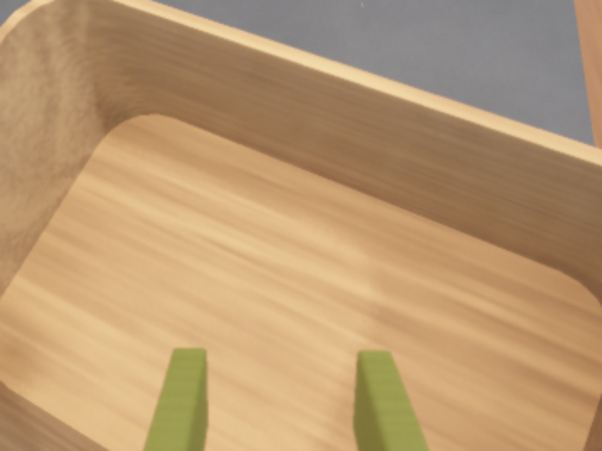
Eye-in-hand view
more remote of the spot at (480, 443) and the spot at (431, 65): the spot at (431, 65)
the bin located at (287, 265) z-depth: 21.6 centimeters
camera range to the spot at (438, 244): 21.4 centimeters
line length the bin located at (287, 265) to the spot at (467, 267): 6.3 centimeters
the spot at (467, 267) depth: 21.1 centimeters
